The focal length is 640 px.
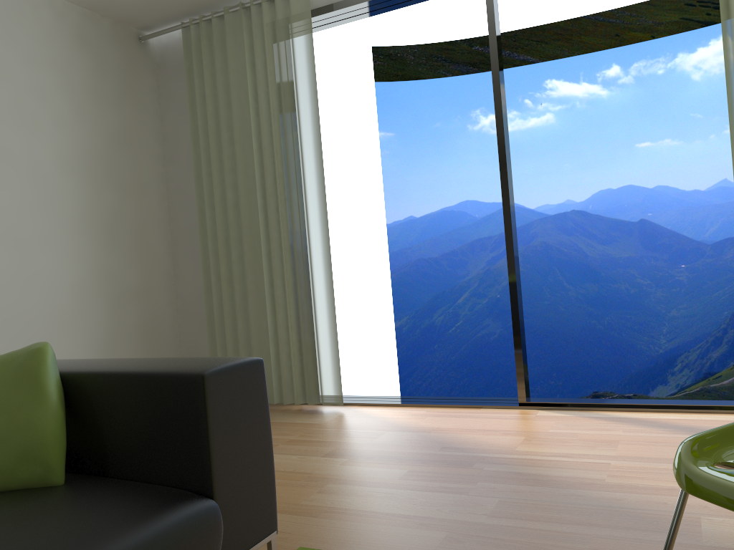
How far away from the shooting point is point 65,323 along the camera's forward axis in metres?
3.74

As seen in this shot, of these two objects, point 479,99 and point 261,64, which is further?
point 479,99

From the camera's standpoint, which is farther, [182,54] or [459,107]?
[459,107]

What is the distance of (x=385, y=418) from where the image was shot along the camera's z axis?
353 centimetres

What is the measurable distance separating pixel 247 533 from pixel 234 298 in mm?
2744

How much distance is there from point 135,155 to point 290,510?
2949 mm

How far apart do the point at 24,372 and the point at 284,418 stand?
7.45 feet

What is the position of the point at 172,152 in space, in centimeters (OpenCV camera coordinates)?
(-139, -87, 452)

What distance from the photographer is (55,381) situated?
160 centimetres

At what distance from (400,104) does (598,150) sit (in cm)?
299

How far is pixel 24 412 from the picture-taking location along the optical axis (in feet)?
4.99

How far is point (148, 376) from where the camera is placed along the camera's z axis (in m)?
1.55

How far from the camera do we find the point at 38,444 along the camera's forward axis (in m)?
1.49

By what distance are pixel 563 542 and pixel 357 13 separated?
10.7ft

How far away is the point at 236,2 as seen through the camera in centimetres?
413

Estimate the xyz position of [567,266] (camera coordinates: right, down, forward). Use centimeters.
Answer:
(293, -12, 930)

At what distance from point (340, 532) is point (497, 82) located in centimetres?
253

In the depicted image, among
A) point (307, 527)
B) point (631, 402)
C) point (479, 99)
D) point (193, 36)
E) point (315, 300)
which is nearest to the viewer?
point (307, 527)

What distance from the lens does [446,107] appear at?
968 cm

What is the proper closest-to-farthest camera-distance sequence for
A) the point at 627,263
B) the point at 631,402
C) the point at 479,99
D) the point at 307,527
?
the point at 307,527
the point at 631,402
the point at 627,263
the point at 479,99

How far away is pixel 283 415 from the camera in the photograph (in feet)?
12.5

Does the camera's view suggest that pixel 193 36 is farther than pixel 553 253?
No

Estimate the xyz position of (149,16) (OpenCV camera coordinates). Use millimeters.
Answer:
(-1450, -1722, 4236)
